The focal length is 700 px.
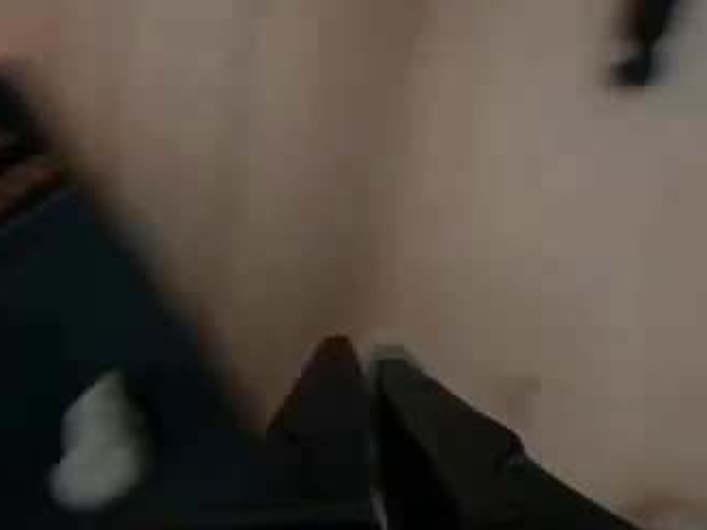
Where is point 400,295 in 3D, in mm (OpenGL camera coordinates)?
(13, -9, -198)

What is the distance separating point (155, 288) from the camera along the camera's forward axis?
0.653 ft

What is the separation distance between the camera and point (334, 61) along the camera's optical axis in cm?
19.7

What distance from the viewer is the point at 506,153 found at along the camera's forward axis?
195mm

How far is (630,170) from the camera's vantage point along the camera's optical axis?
19.4 centimetres

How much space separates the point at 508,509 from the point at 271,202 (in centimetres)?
14.3

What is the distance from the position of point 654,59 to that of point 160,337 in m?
0.158

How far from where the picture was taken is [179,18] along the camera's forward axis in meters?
0.198

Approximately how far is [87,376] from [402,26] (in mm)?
135

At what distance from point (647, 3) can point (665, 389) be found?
10.6cm

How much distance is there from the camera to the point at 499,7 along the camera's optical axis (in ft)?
0.637

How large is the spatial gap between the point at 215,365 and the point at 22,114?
8.5cm

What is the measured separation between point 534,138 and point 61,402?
0.509ft

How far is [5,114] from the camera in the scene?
0.156 metres

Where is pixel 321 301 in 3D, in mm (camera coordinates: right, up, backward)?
(-9, -10, -199)

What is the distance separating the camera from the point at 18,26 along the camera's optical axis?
0.200m

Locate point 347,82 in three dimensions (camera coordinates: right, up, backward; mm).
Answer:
(-2, 51, -197)

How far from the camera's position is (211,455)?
199 mm
